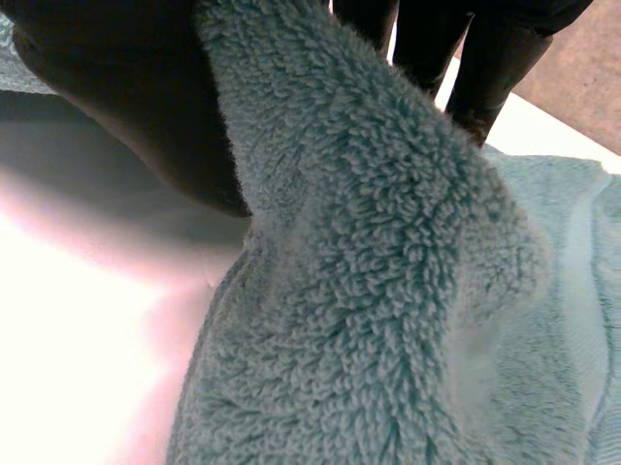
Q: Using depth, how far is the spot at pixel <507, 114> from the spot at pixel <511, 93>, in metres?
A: around 0.083 meters
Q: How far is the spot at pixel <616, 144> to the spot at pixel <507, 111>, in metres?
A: around 0.154 meters
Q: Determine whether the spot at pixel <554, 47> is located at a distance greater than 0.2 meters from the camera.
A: yes
